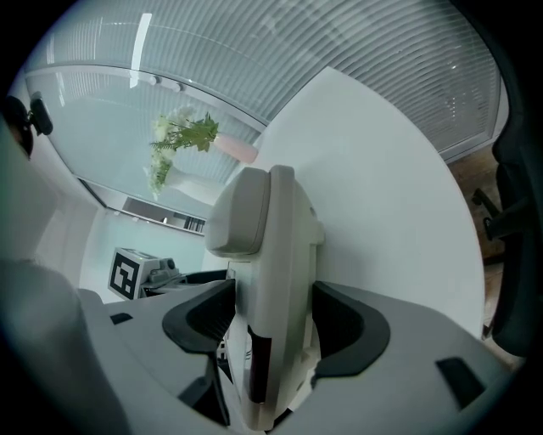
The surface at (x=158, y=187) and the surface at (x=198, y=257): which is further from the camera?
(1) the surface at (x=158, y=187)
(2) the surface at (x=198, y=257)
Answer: 2
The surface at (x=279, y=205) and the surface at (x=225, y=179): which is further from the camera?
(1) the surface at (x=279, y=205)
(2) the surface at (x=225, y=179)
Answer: 2
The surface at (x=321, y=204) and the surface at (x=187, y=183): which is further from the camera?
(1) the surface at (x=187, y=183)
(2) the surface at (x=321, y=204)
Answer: 1
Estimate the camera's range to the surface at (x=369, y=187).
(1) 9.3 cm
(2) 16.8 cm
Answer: 1
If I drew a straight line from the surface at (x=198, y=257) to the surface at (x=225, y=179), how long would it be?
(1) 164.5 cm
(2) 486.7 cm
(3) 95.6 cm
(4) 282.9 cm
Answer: 1
